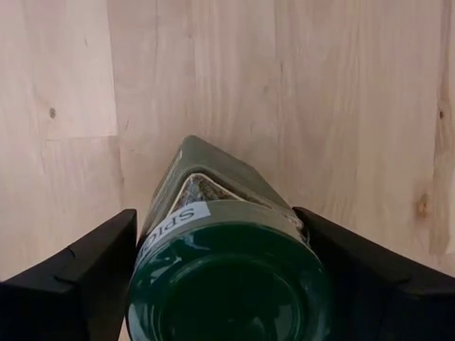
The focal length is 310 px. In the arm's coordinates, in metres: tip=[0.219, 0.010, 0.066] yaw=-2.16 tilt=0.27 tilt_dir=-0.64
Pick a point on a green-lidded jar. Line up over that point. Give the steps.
Green-lidded jar: at (229, 283)
Where the gripper would land: (212, 227)
Gap right in the picture ~ -0.001 m
Gap up in the picture ~ 0.000 m
Picture right, in the arm's axes = (cos(yaw), sin(yaw)) = (cos(-2.16), sin(-2.16)) = (-0.556, -0.831)
Picture up, in the arm's axes = (-sin(yaw), cos(yaw)) = (0.831, -0.556)
Move = gap right * picture right + gap up * picture up = -0.001 * (-0.556, -0.831) + 0.000 * (0.831, -0.556) = (0.001, 0.001) m
Goal = tip + move = (0.219, 0.010) + (0.001, 0.001) = (0.220, 0.011) m
Length of the move = sqrt(0.001**2 + 0.001**2) = 0.001 m
Lined up before the move (within 0.02 m)? 0.001 < 0.02, so yes
